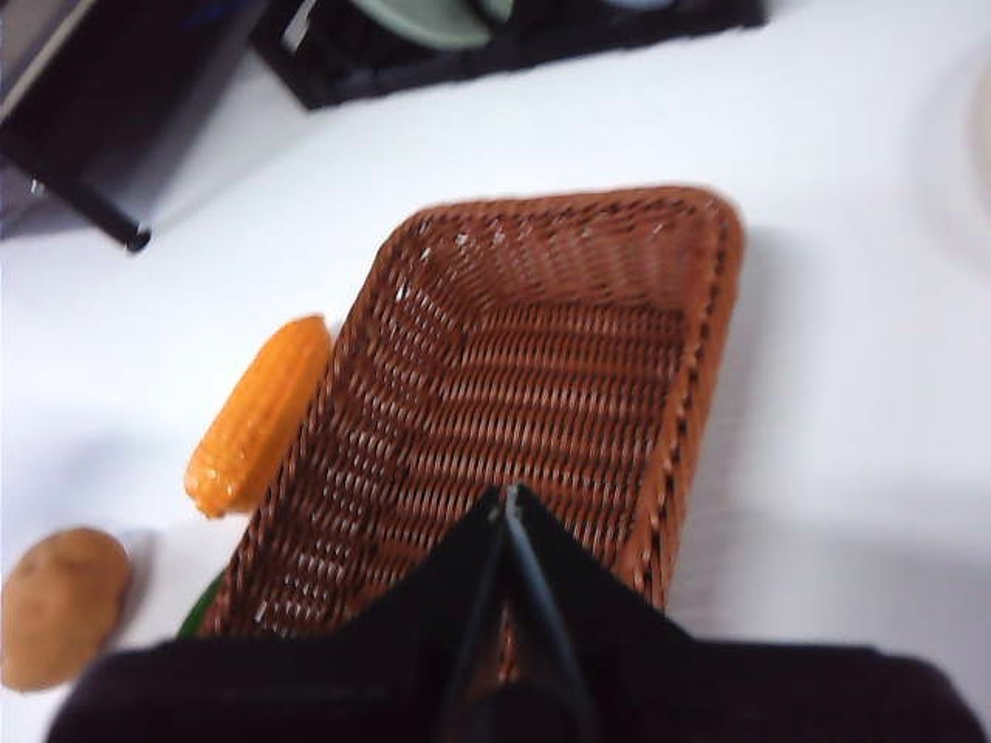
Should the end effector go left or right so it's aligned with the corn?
left
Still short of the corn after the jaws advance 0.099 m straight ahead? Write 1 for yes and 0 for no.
1
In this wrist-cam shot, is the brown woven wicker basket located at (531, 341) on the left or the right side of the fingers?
right
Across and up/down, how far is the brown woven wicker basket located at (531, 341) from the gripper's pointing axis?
0.012 m right and 0.047 m down
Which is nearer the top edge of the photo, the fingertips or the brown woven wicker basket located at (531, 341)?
the brown woven wicker basket located at (531, 341)
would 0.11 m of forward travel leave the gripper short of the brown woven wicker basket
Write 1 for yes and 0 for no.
1
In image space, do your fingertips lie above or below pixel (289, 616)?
above
